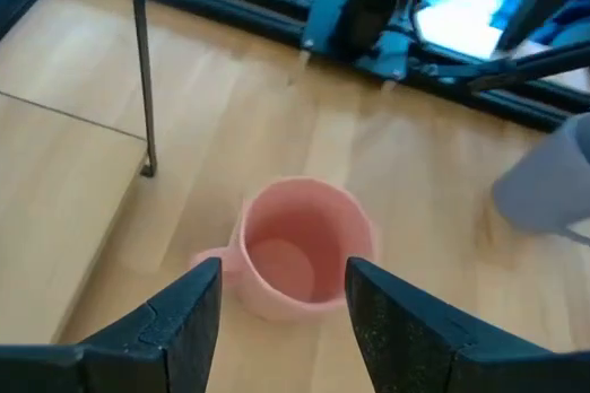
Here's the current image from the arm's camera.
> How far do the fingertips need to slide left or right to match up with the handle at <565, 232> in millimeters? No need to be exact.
Right by 297 millimetres
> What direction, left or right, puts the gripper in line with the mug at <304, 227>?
Right
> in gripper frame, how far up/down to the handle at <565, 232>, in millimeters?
Down by 88 millimetres
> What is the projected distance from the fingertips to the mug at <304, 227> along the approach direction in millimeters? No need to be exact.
171 millimetres
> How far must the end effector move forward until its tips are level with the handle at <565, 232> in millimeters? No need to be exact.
226 millimetres
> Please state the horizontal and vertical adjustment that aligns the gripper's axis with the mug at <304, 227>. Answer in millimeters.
Right by 34 millimetres, down by 59 millimetres
